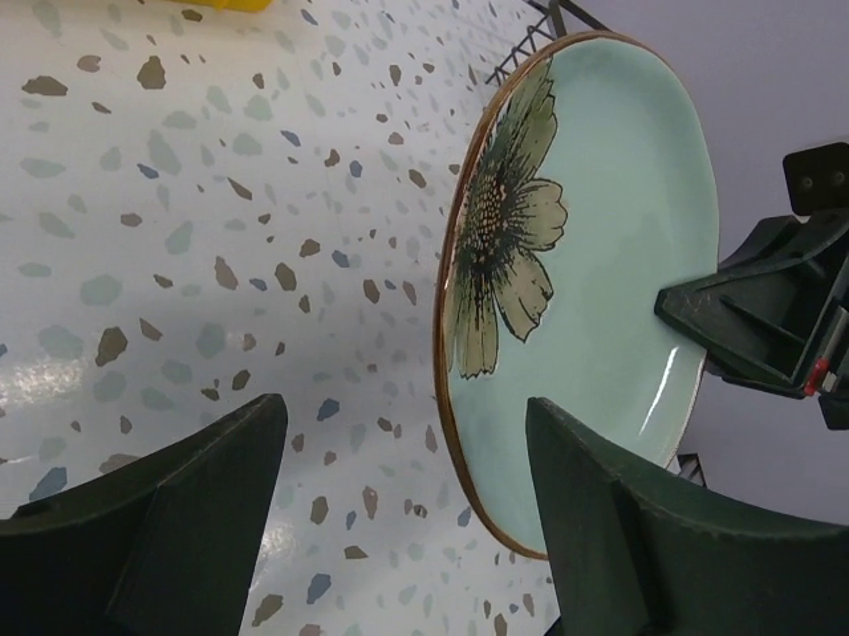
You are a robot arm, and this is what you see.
Input: How far is it from the fingertips to the pale green-blue plate at (590,131)? I need it in centimetres.
Output: 12.7 centimeters
